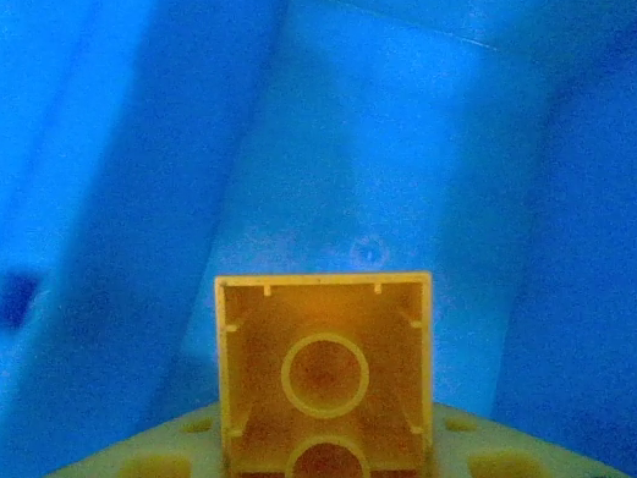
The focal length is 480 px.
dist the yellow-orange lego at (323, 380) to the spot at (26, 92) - 3 in
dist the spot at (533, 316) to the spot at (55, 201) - 6 in
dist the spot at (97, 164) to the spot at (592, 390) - 6 in
